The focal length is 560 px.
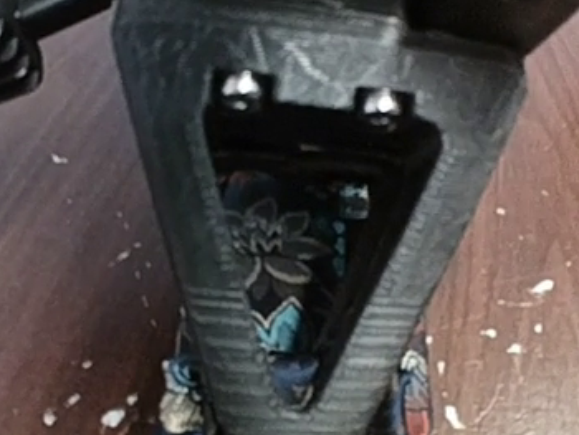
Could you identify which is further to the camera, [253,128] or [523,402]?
[523,402]

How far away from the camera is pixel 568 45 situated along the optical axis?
23.8cm

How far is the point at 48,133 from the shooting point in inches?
7.64

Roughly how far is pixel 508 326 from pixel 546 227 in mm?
40

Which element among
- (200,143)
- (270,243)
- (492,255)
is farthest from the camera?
(492,255)

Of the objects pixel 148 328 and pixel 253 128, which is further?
pixel 148 328

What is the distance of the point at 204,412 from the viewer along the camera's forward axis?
0.295ft

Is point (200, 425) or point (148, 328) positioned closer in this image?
point (200, 425)

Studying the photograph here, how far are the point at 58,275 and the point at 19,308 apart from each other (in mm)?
15

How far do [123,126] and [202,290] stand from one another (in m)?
0.135

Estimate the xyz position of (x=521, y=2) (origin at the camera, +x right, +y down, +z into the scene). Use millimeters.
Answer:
(32, -29, 68)

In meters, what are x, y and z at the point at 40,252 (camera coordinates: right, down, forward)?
(-0.072, 0.011, 0.151)

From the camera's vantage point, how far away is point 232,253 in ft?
0.252

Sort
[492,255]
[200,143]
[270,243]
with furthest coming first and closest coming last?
[492,255] → [270,243] → [200,143]

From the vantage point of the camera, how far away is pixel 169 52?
0.071 metres

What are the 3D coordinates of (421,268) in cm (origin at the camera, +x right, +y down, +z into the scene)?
(1.9, 0.8, 8.1)

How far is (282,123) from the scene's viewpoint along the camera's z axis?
0.276ft

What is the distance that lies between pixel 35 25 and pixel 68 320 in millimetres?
76

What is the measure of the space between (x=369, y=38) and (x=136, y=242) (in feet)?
0.332

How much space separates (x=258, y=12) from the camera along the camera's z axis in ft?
0.239

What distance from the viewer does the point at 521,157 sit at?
0.582 feet

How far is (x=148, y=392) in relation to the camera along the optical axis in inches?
4.74

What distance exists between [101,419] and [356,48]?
0.312 feet
